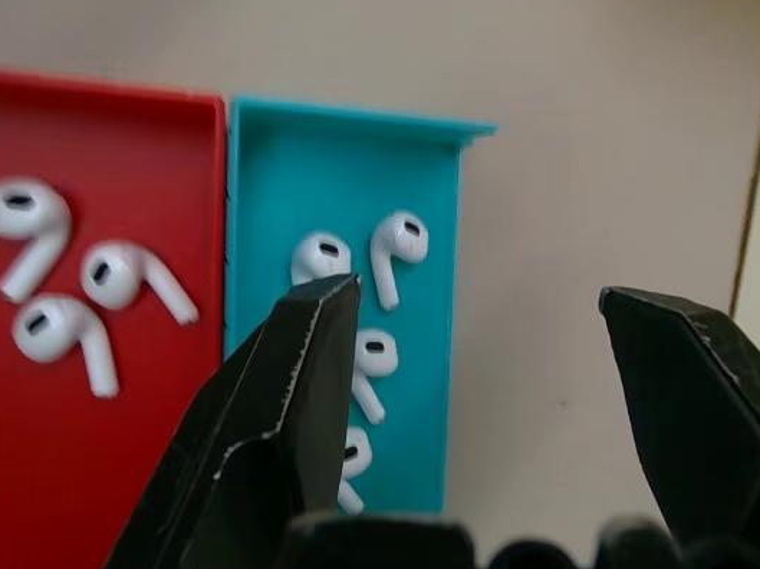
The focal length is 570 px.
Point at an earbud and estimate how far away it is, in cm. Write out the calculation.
Location: (29, 211)
Edge pixels: (31, 180), (31, 293)
Apparent span = 293 - 180 = 113 px
Actual span ≈ 2.7 cm
Distance from the camera = focal length × actual span / apparent span = 570 × 2.7 / 113 = 13.6 cm
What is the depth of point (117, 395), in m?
0.146
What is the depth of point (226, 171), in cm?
13.8
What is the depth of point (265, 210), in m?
0.151
